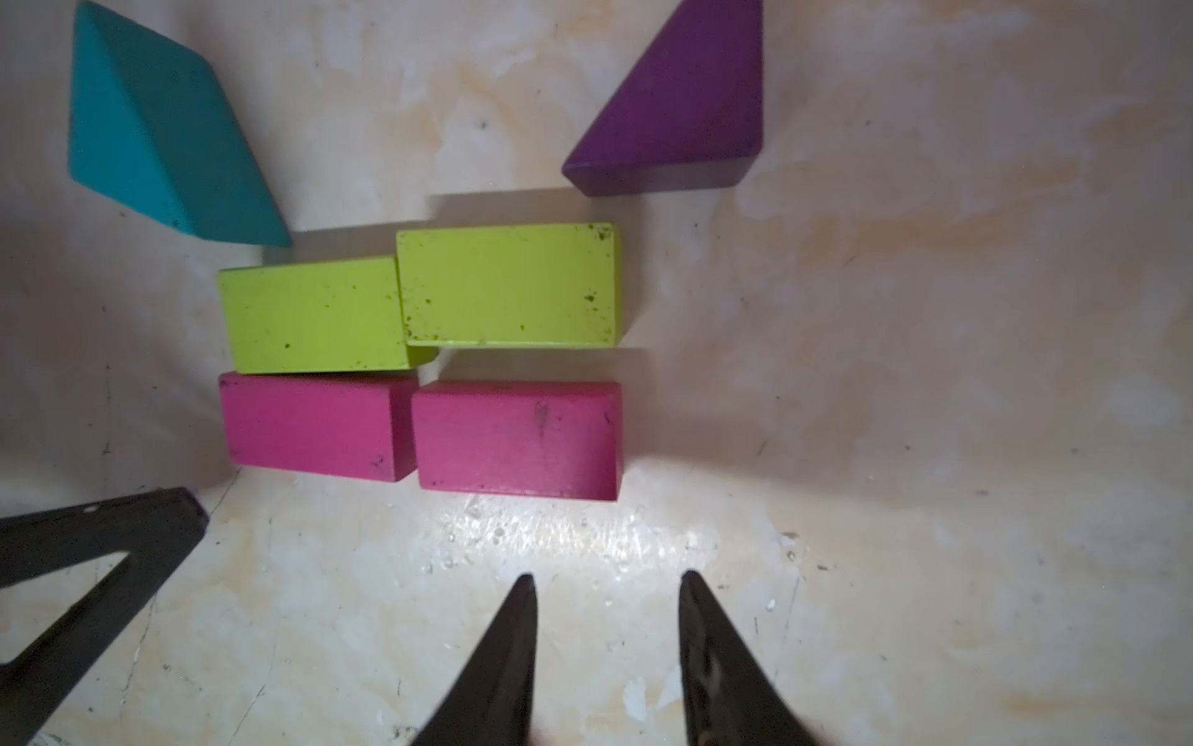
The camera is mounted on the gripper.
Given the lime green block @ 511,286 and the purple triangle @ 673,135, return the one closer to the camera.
the purple triangle
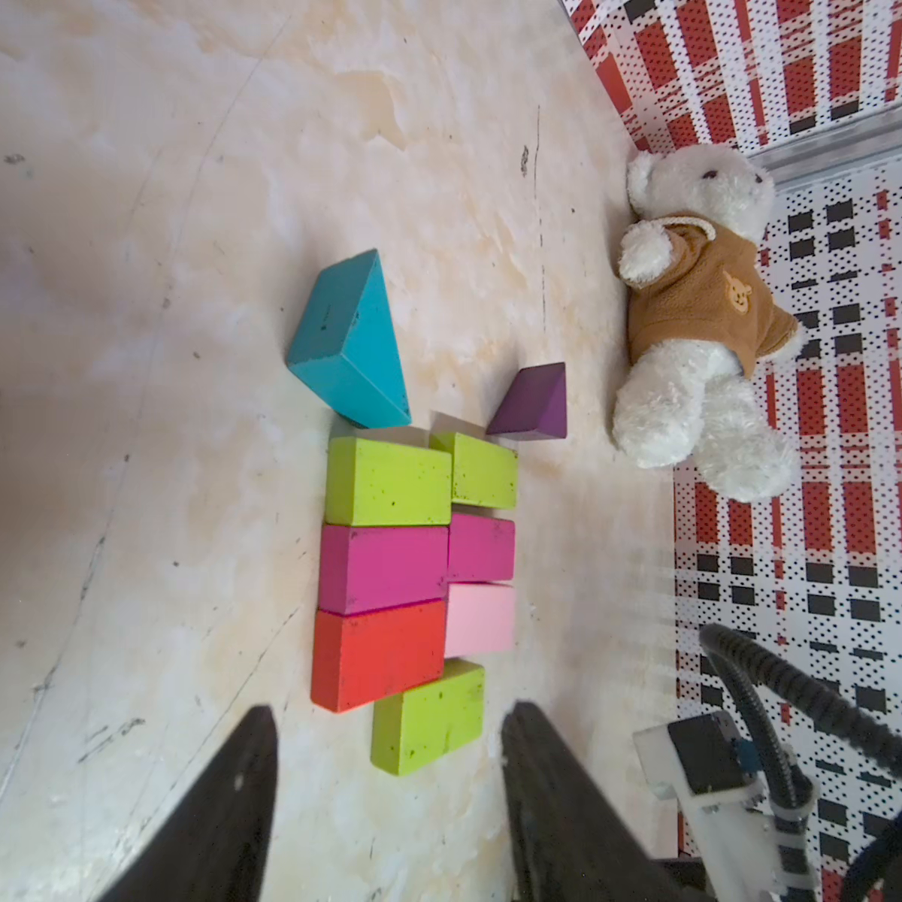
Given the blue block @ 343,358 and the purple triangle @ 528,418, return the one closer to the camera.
the blue block
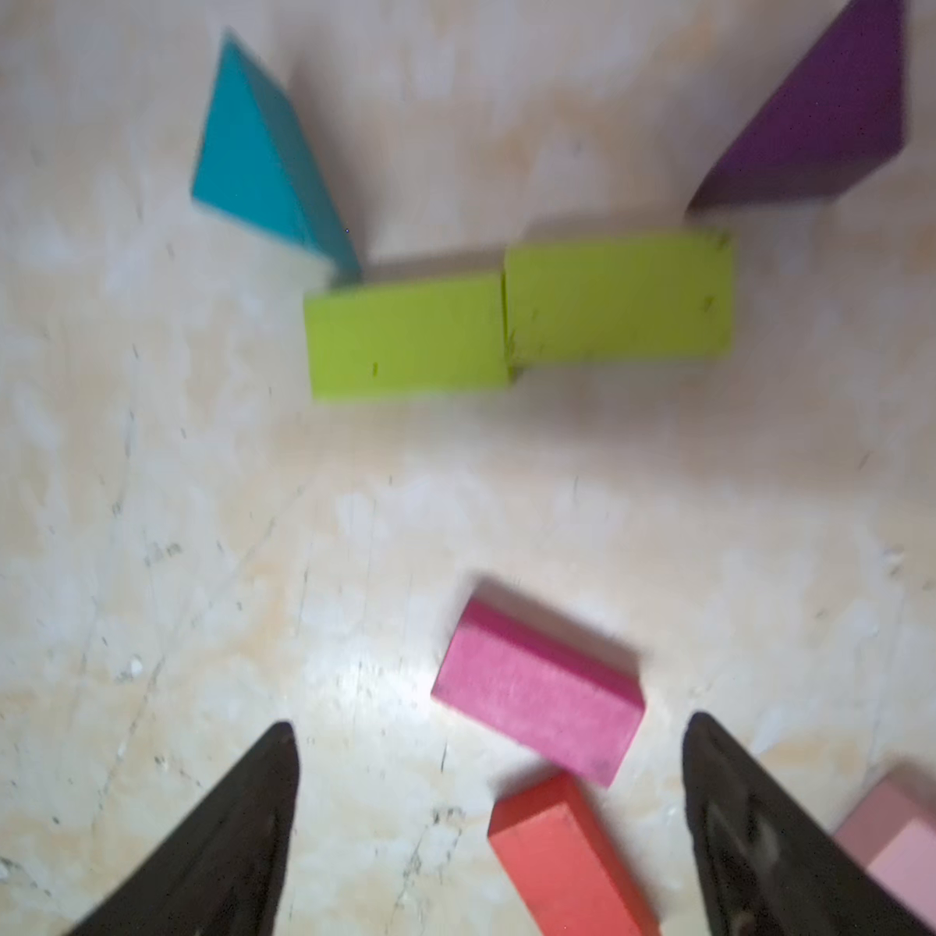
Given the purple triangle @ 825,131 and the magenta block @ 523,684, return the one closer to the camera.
the purple triangle
